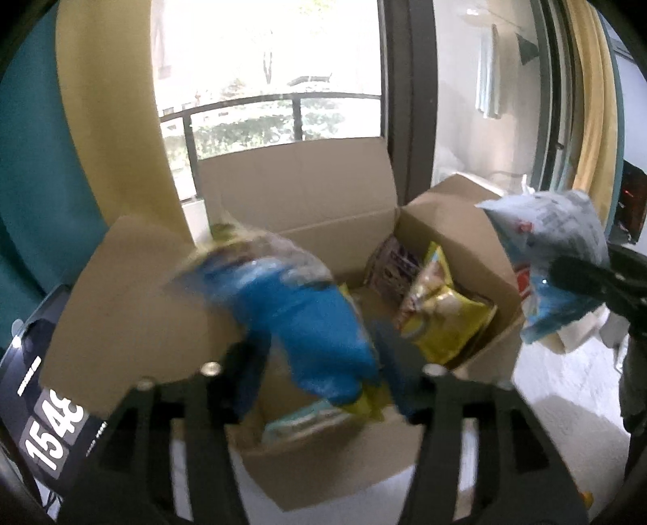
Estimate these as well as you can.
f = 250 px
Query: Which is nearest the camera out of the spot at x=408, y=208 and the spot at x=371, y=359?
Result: the spot at x=371, y=359
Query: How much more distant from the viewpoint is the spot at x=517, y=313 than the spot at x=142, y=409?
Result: 12.9 cm
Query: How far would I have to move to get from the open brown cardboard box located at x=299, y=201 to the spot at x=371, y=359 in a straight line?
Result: 23.9 cm
